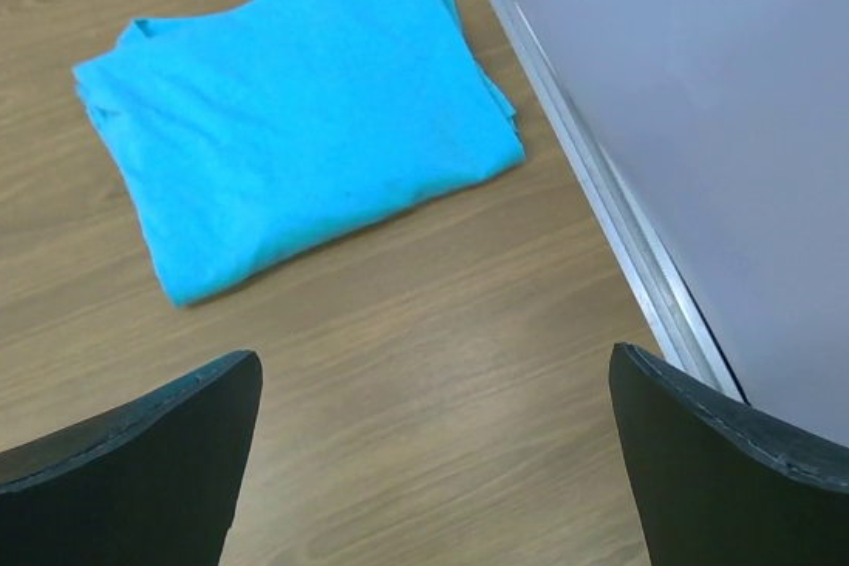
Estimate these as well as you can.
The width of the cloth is 244 mm.
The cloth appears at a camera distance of 405 mm.
